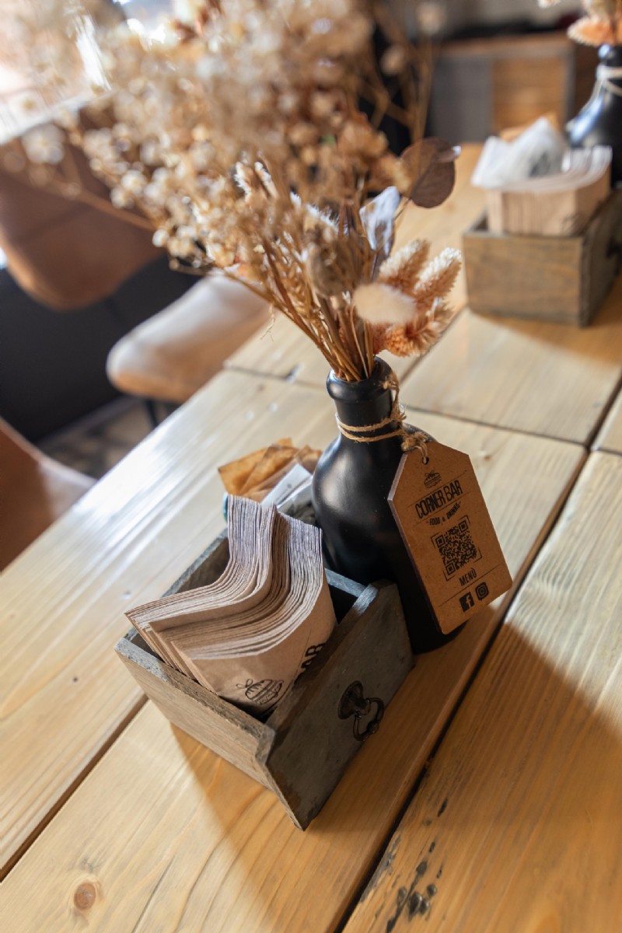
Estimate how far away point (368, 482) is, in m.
0.62
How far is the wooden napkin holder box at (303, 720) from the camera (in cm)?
60.9
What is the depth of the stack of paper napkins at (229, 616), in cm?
57.9
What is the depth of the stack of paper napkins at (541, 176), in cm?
107.7
